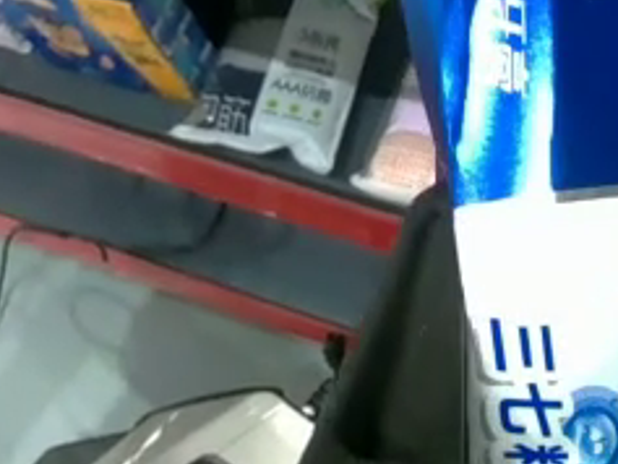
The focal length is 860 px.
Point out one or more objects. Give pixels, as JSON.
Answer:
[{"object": "box", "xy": [525, 1]}]

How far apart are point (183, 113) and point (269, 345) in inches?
19.33

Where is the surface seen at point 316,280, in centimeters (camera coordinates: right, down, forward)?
(1.2, 6.5, 115.5)

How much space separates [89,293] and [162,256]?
17.1 centimetres

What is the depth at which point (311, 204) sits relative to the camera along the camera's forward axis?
756 millimetres

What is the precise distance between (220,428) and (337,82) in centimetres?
44.4

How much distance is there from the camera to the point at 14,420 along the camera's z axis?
1333mm

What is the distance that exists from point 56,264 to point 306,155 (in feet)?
2.46

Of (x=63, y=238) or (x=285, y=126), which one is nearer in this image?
(x=285, y=126)

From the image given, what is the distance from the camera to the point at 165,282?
125.9 centimetres

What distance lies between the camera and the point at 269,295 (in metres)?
1.17

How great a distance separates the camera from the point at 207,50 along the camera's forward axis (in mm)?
781

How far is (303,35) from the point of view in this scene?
2.481ft

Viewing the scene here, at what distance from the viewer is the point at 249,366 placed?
1.21 meters

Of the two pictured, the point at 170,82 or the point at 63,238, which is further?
the point at 63,238

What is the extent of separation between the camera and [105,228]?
127.0cm

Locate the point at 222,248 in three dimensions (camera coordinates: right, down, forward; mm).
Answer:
(-113, 24, 1210)
